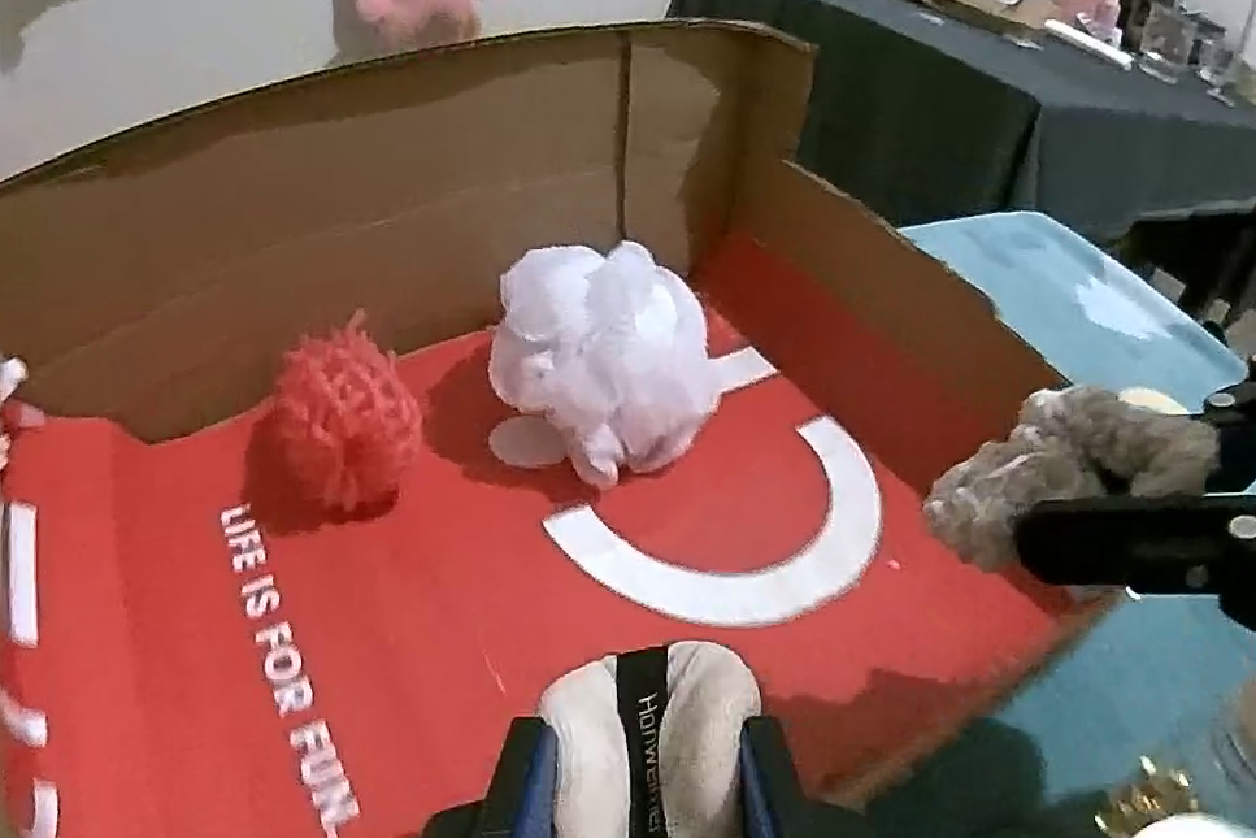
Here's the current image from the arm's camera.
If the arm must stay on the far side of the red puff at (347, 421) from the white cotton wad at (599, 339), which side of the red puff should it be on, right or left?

left

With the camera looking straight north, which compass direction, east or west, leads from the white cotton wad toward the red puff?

west

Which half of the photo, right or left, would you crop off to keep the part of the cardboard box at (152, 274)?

right

